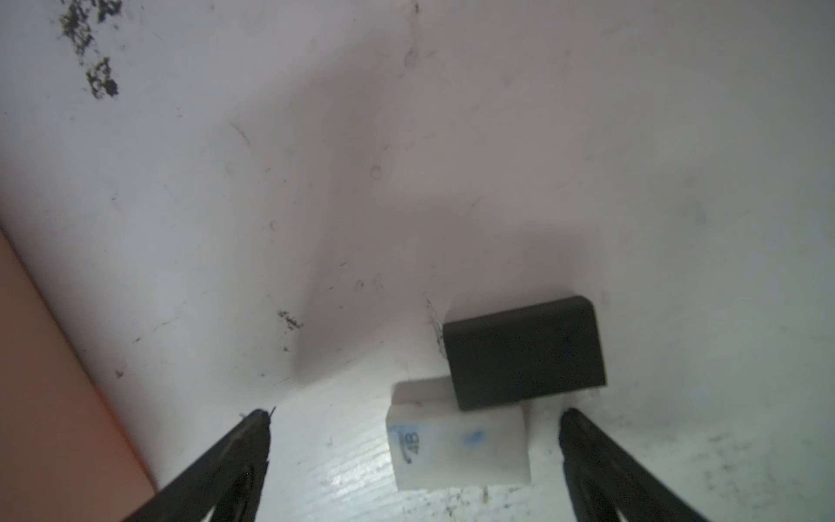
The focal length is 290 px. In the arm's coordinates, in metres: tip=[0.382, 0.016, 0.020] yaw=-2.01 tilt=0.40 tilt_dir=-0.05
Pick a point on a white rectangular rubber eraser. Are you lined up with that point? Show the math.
White rectangular rubber eraser: pixel (456, 446)
Going straight down, the gripper lands at: (416, 425)
Offset right in the image ~ 0.013 m
Offset up in the image ~ -0.006 m
Image right, in the arm's axes = (cos(yaw), sin(yaw)) = (cos(-2.01), sin(-2.01)) = (-0.425, -0.905)
Image up, in the arm's axes = (-sin(yaw), cos(yaw)) = (0.905, -0.425)
Move = offset right * image right + offset up * image up = 0.013 * (-0.425, -0.905) + (-0.006) * (0.905, -0.425) = (-0.011, -0.009) m
Goal = tip + move = (0.382, 0.016) + (-0.011, -0.009) = (0.371, 0.007) m
Length of the move = sqrt((-0.011)**2 + (-0.009)**2) = 0.014 m
Lined up (within 0.02 m)? 0.014 < 0.02, so yes
